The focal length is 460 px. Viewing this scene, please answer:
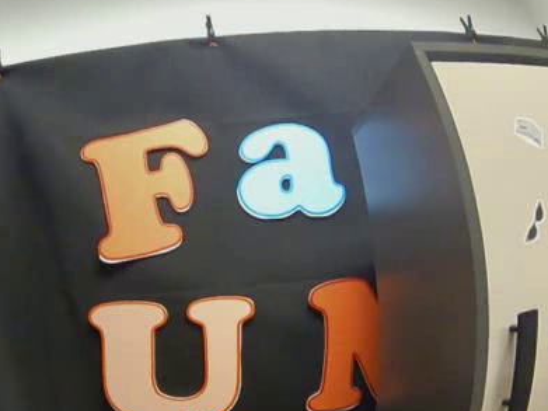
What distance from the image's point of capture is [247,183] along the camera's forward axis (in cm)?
97.5

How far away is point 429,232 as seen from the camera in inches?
23.40

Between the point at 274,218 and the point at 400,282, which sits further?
the point at 274,218

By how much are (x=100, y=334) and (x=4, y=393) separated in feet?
0.829

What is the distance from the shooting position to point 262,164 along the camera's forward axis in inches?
39.04

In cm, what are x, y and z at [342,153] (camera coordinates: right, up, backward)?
(16.3, 13.0, -102.2)

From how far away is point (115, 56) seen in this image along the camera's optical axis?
3.386ft

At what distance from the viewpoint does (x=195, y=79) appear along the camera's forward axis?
103.9 cm

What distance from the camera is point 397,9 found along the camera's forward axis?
1543 millimetres

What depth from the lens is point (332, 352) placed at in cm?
88.1

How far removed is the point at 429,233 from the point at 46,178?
0.793 m

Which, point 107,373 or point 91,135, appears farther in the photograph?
point 91,135

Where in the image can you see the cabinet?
[547,299]

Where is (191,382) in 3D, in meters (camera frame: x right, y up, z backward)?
(-0.143, -0.406, -0.844)

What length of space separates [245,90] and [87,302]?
65.9 centimetres

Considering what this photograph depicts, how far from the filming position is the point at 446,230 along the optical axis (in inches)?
21.62

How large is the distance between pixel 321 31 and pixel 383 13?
552 millimetres

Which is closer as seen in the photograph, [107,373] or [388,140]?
[388,140]
